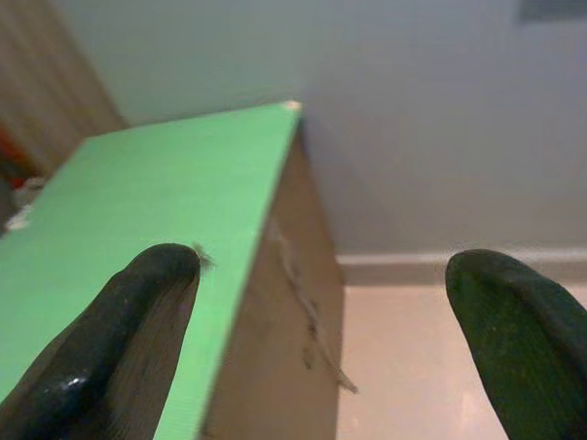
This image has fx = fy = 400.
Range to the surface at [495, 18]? 49.4 cm
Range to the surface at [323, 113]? 63.0 cm
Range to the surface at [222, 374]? 33.0 cm
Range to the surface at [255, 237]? 41.5 cm
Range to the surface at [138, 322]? 6.6 cm
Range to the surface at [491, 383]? 8.1 cm
